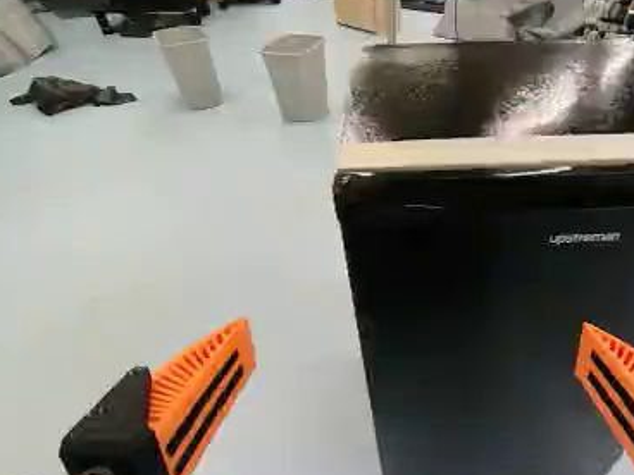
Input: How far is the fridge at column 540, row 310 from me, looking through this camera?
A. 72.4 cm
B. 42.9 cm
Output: B.
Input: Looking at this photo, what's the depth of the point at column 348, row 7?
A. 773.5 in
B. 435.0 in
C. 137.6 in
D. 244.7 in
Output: C.
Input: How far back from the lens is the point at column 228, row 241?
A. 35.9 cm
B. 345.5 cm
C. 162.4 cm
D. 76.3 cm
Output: C.
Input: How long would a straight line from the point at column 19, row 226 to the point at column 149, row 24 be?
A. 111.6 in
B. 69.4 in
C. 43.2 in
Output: A.
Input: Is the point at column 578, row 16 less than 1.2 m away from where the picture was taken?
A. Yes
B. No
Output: B.
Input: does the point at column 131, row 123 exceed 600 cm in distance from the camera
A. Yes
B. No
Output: B.
